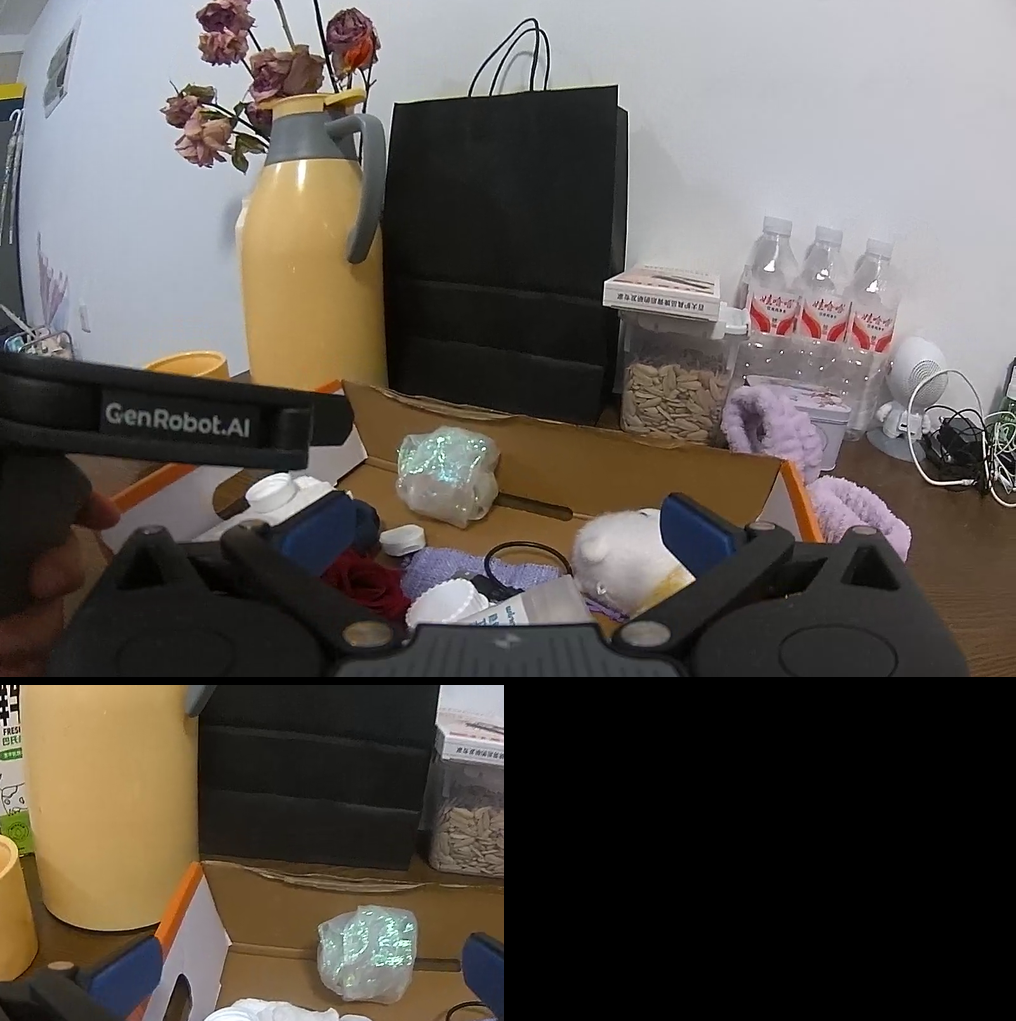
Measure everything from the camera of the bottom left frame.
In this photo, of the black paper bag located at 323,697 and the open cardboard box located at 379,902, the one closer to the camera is the open cardboard box.
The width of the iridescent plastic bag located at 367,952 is 2.4in.
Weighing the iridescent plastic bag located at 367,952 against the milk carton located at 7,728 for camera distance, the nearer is the iridescent plastic bag.
